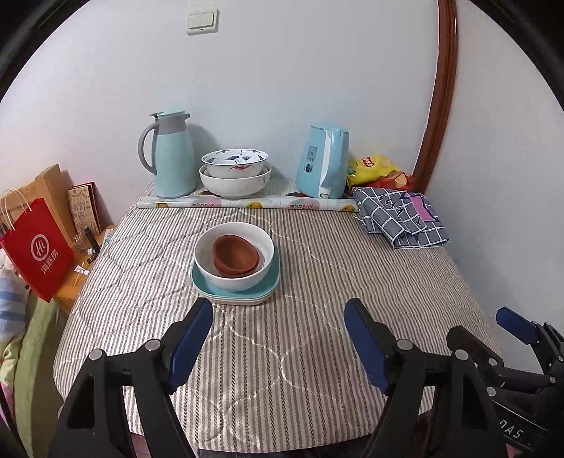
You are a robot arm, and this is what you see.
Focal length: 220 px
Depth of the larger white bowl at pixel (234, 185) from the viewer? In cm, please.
48.8 cm

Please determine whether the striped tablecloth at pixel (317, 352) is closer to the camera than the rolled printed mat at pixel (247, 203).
yes

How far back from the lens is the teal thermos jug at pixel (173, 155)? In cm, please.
47.7 cm

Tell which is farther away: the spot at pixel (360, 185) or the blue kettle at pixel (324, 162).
the spot at pixel (360, 185)

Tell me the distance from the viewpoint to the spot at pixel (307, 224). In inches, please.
19.8 in

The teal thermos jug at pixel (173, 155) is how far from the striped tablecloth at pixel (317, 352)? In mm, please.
543 mm

